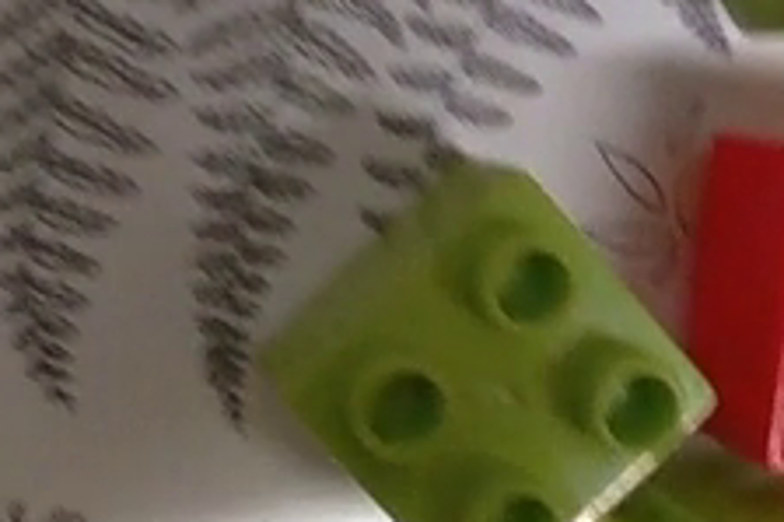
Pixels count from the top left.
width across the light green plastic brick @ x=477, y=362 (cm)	3.4
